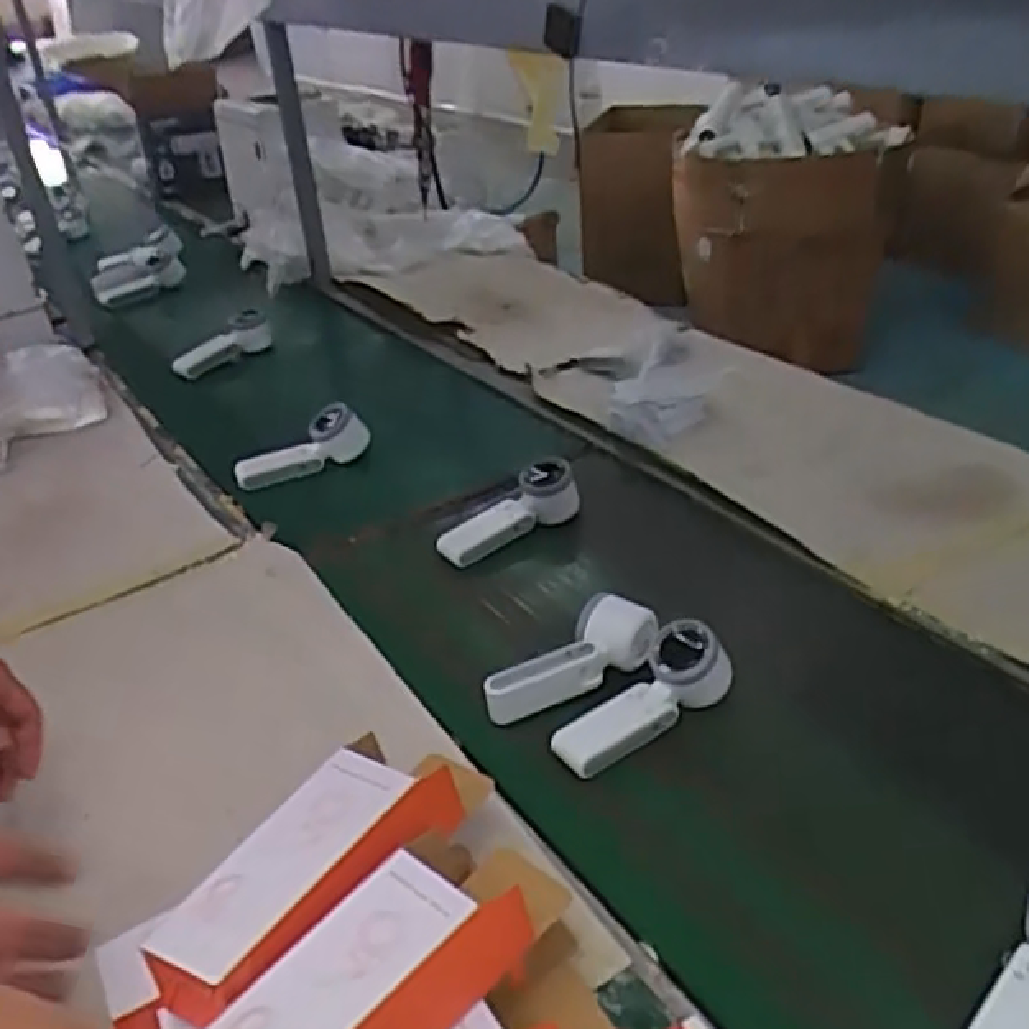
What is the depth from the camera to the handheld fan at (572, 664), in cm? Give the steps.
Opposite edges: (484, 697), (655, 614)
Physical size across the view ≈ 16.5 cm
Size in pixels = √((655 - 484)² + (697 - 614)²) = 190 px
Focal length ≈ 1000 px
Distance from the camera = focal length × physical size / size in pixels = 1000 × 16.5 / 190 = 86.8 cm
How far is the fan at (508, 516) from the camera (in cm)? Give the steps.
Opposite edges: (435, 544), (575, 481)
Physical size across the view ≈ 16.5 cm
Size in pixels = √((575 - 435)² + (544 - 481)²) = 154 px
Distance from the camera = focal length × physical size / size in pixels = 1000 × 16.5 / 154 = 107.1 cm
